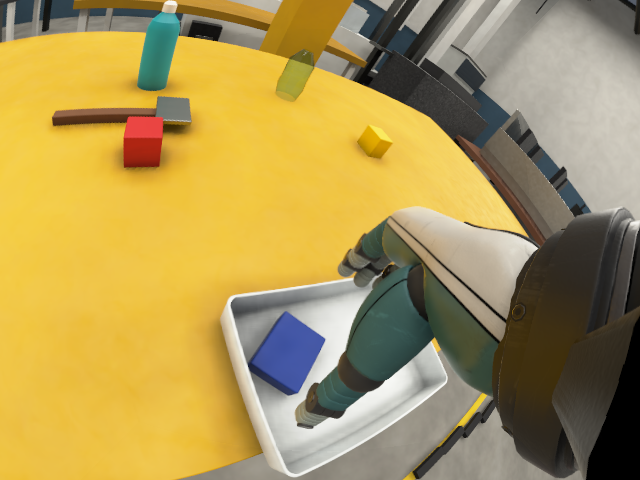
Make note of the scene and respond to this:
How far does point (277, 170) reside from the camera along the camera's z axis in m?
0.423

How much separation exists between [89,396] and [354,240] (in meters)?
0.386

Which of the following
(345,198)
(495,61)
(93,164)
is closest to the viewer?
(93,164)

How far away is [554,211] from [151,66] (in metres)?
4.023

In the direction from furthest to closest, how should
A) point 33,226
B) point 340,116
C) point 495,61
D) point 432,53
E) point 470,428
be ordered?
point 495,61
point 432,53
point 470,428
point 340,116
point 33,226

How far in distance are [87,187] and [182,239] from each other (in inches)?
5.91

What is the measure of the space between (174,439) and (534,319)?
0.810ft

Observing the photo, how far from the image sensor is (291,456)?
7.31 inches

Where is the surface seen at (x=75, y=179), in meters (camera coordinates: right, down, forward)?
(-0.307, -0.076, 0.232)

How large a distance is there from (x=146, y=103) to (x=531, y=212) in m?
4.038

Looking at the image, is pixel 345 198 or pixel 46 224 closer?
pixel 46 224

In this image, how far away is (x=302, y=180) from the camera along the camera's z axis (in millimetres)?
438

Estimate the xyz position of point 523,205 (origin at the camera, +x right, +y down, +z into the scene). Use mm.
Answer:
(2796, -474, 2939)

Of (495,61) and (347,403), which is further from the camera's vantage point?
(495,61)

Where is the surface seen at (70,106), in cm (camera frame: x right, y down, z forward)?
(-43.3, -23.2, 28.0)

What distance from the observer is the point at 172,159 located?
33.0 centimetres

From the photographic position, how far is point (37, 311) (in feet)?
0.467

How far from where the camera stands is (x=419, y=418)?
3.578ft

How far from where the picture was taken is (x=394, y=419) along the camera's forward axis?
0.691 feet

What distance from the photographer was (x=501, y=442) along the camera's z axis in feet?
3.849

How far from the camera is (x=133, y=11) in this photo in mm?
2565

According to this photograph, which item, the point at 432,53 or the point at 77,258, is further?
the point at 432,53

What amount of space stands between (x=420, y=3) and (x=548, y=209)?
18.261 feet
